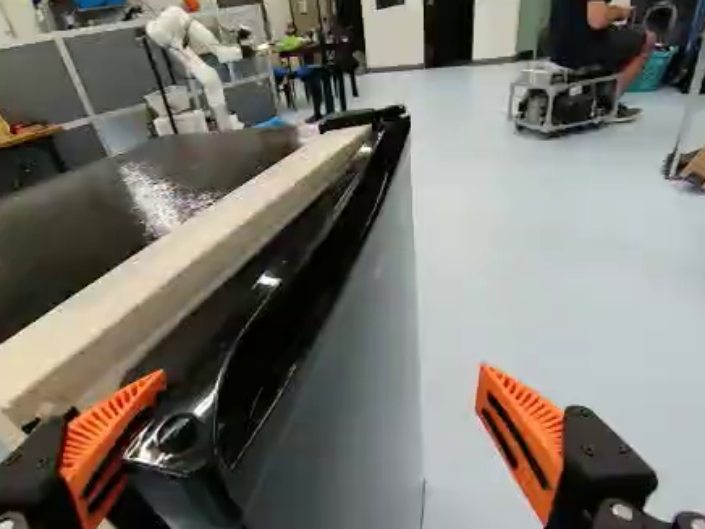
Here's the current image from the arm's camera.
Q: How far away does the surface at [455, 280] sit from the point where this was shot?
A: 1.58 m.
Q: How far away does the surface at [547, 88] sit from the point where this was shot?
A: 3.04 m.
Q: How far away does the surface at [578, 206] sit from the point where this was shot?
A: 2.04 m.
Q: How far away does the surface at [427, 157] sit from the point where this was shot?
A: 3.04 m.
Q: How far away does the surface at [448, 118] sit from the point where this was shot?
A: 4.02 m.
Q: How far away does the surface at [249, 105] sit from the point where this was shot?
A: 3.77 m.
